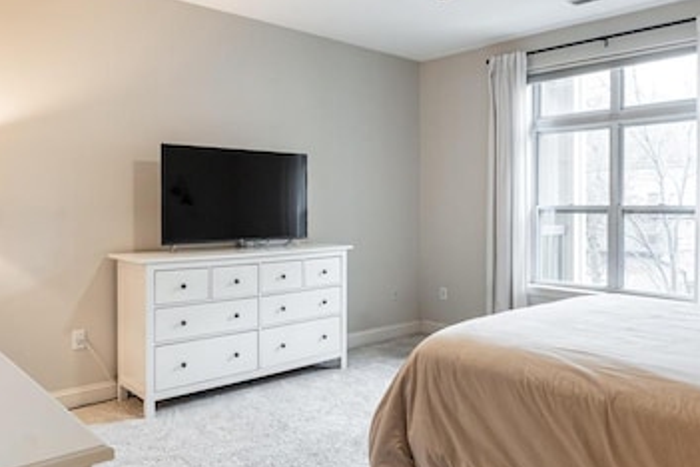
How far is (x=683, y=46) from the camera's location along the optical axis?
3.63 meters

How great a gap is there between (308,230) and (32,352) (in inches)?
79.1

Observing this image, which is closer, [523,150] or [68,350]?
[68,350]

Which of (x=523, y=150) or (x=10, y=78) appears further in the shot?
(x=523, y=150)

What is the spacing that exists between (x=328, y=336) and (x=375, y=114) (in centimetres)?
206

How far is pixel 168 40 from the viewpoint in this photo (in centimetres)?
394

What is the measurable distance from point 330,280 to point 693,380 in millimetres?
2965

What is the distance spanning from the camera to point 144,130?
153 inches

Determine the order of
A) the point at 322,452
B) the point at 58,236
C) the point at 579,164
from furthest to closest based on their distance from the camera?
the point at 579,164
the point at 58,236
the point at 322,452

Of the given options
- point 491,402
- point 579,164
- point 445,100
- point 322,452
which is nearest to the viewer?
point 491,402

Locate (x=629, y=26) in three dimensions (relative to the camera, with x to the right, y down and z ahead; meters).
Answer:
(2.05, -1.51, 3.90)

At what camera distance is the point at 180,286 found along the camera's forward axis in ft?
11.7

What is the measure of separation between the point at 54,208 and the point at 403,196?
2.89 m

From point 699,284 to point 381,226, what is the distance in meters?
2.66

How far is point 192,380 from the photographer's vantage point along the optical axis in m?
3.64

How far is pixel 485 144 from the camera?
4.90 m

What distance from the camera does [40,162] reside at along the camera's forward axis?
11.7ft

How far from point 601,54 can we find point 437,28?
1273 mm

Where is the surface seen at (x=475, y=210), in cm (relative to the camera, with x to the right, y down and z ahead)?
(115, -21, 502)

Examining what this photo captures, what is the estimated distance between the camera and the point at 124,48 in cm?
379

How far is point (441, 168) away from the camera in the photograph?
17.4ft

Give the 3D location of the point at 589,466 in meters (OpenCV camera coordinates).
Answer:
(0.67, 0.65, 1.54)
